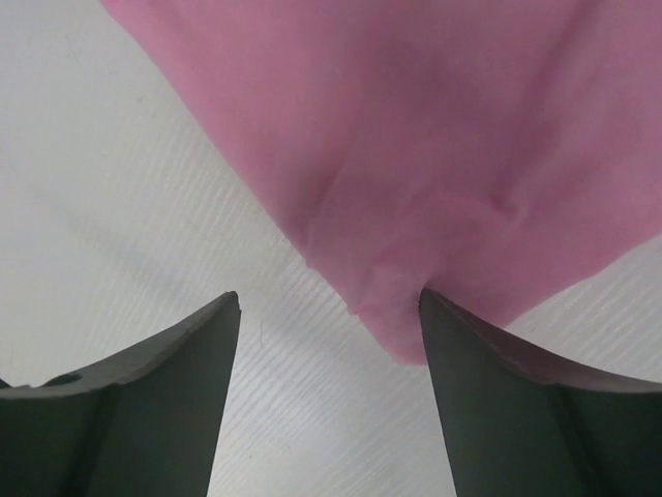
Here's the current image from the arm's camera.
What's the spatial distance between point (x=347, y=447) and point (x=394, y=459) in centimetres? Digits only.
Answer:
2.6
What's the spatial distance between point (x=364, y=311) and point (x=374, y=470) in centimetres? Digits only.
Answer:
10.0
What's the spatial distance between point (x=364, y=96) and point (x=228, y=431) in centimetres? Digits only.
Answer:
19.0
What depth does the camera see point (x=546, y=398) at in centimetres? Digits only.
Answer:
6.2
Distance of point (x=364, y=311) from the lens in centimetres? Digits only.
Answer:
17.8
